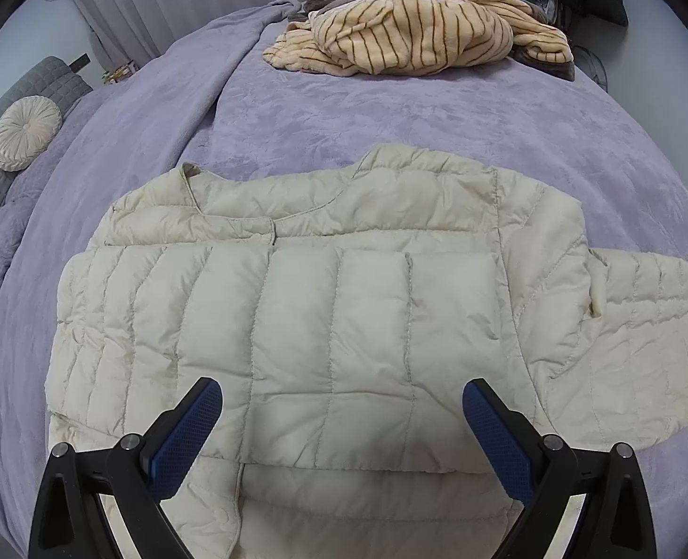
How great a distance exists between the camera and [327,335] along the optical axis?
157 mm

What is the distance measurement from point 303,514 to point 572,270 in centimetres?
20.3

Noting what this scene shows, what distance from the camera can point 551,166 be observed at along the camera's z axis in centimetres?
21.4

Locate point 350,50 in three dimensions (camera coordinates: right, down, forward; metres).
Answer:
(0.009, -0.312, 0.304)

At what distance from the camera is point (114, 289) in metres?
0.159

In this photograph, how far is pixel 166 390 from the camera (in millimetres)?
136

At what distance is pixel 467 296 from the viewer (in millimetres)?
155

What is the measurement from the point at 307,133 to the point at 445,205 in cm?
17.4

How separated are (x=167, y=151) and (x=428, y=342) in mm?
372

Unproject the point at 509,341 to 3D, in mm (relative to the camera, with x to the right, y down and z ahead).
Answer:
(91, 33, 138)

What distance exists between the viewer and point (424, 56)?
11.63 inches

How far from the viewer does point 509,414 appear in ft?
0.253

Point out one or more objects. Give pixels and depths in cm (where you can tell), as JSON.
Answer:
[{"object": "cream quilted puffer jacket", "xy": [339, 295], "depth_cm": 16.6}, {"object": "lilac bed cover", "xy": [339, 116], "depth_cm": 28.7}, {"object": "round cream cushion", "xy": [25, 133]}]

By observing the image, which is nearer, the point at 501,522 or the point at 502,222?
the point at 501,522

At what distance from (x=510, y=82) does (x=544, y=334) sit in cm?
38.7

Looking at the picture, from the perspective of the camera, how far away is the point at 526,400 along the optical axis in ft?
0.397

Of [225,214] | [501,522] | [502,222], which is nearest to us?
[501,522]

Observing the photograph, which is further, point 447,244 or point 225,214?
point 225,214
